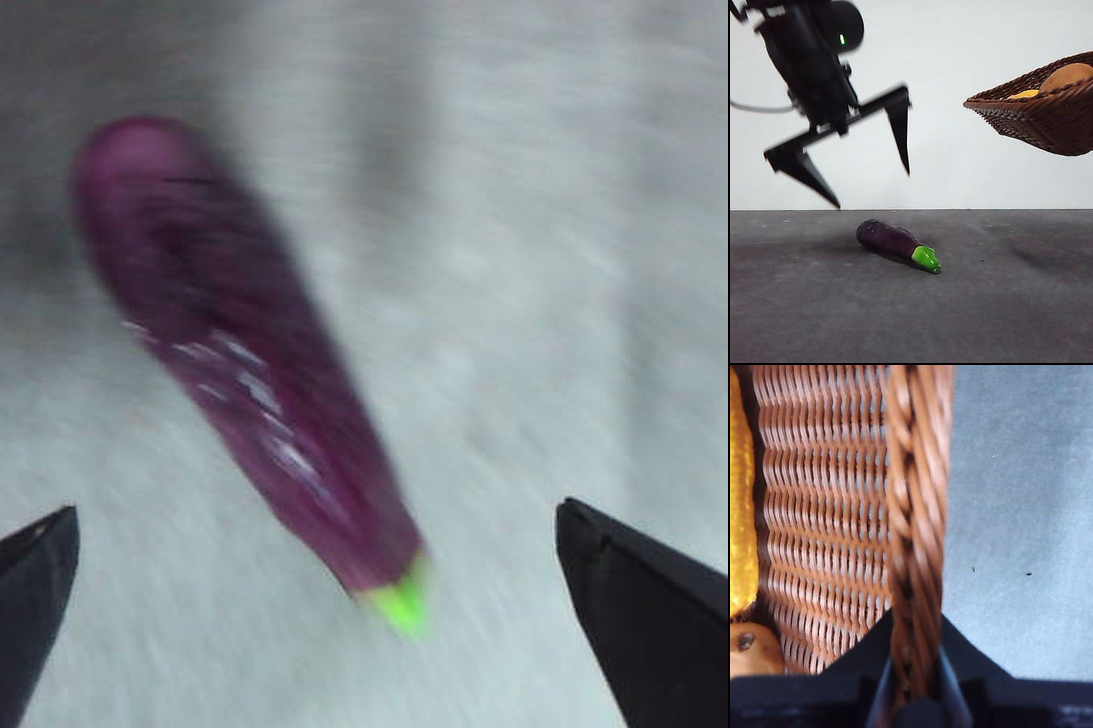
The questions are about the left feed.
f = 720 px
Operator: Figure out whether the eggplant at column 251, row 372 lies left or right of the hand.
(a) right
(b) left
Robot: (b) left
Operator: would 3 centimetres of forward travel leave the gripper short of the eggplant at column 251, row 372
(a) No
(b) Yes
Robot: (b) Yes
